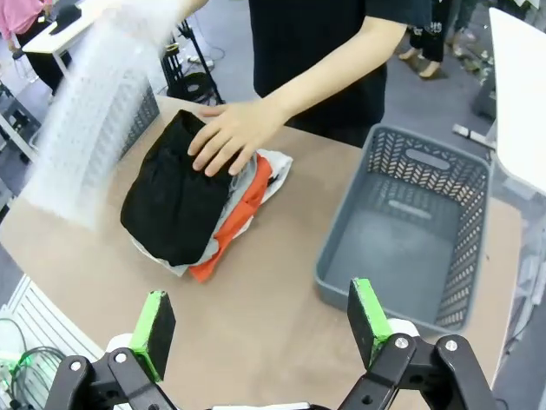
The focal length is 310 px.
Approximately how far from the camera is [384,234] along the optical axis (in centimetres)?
53.9

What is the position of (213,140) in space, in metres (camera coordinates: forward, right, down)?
(0.438, -0.085, -0.092)

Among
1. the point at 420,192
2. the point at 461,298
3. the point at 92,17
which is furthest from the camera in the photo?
the point at 92,17

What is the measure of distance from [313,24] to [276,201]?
1.186 ft

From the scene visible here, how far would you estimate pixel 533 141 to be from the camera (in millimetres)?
635

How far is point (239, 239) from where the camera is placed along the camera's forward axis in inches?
22.33

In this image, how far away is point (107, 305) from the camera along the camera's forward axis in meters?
0.52

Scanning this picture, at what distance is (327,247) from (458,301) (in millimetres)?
213

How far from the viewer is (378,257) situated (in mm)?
519

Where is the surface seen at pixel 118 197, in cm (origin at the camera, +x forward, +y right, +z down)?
(65.0, -34.4, -1.8)

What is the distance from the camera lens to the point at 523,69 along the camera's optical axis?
0.80 m

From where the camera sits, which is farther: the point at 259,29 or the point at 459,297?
the point at 259,29

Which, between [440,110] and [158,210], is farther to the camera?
[440,110]

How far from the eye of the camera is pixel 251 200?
20.07 inches

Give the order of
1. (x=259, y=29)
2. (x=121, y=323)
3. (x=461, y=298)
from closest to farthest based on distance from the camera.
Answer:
(x=461, y=298)
(x=121, y=323)
(x=259, y=29)

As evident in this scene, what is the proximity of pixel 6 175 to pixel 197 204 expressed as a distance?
281.4 cm

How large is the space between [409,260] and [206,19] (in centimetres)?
325.7

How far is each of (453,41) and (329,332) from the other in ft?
9.53

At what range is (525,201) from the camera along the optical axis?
0.79 meters

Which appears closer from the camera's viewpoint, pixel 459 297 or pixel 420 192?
pixel 459 297

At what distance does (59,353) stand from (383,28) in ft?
3.29

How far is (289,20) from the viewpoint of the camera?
569 mm

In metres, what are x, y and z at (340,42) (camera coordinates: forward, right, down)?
(0.570, 0.135, -0.326)
